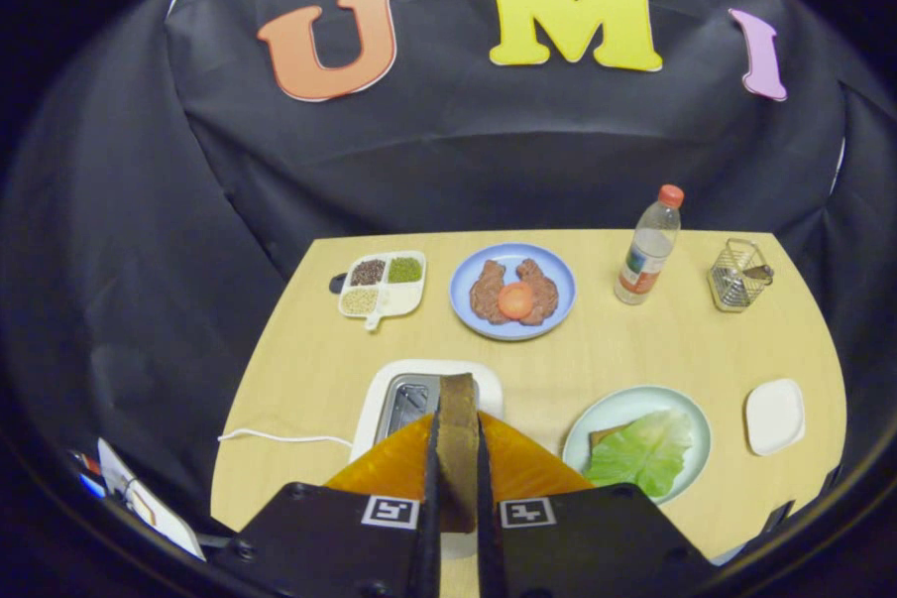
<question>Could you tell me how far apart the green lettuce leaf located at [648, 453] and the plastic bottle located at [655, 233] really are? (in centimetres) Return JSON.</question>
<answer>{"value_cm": 33.0}</answer>
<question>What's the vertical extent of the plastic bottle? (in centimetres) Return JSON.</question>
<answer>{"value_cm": 23.4}</answer>
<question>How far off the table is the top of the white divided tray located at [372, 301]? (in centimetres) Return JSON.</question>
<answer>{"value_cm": 2.2}</answer>
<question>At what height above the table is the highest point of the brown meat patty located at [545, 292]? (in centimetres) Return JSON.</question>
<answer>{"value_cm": 1.8}</answer>
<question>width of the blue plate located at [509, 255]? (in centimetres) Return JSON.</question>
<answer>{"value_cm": 20.8}</answer>
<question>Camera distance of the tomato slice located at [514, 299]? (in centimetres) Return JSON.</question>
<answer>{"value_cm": 49.3}</answer>
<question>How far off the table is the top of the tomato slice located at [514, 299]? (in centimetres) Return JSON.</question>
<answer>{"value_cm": 3.0}</answer>
